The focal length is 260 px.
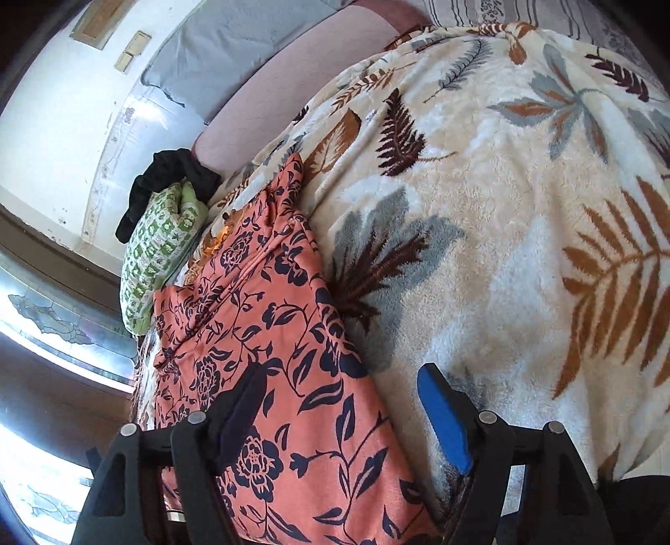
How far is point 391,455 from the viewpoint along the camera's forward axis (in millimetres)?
115

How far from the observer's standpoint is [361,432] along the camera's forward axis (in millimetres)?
132

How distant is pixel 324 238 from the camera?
0.256m

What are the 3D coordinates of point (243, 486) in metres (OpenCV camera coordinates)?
(-0.092, 0.180, 0.181)

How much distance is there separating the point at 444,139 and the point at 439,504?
0.281 meters

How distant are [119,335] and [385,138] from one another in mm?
1410

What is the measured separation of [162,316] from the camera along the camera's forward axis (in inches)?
17.63

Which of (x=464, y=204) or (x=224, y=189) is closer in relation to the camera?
(x=464, y=204)

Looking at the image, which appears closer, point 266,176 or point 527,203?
point 527,203

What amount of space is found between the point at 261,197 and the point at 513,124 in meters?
0.345

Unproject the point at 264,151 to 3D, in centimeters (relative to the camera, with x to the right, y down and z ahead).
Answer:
(-19.2, -36.4, 55.8)

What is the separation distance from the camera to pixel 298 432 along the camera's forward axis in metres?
0.164

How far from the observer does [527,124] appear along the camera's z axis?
0.139m

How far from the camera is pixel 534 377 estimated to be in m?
0.092

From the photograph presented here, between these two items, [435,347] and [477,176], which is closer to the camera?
[435,347]

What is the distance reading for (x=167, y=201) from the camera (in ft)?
1.856

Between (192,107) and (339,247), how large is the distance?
0.759m

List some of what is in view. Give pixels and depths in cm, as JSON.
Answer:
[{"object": "green-and-white leaf-print cushion", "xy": [163, 247], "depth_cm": 57.4}]
